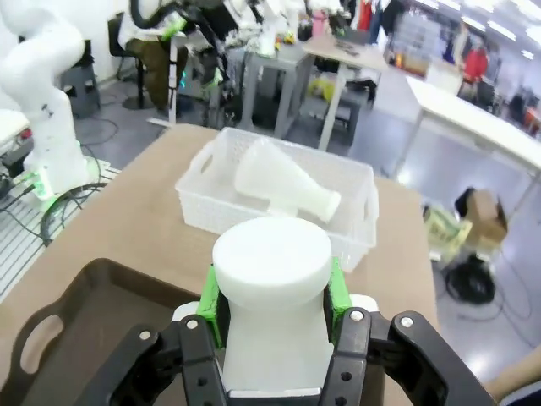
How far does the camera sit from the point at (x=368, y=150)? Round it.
The depth is 272cm.
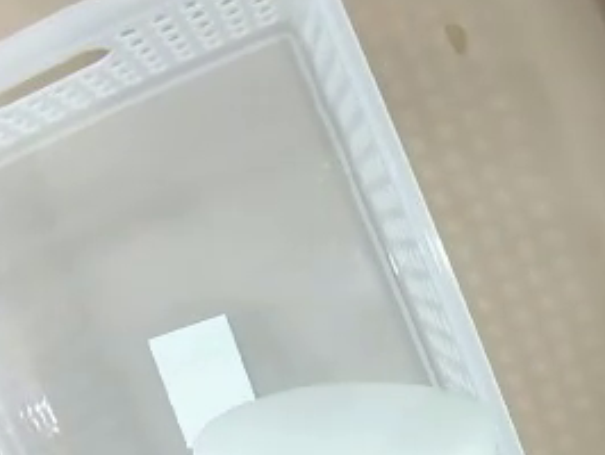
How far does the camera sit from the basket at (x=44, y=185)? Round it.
The depth is 34cm.
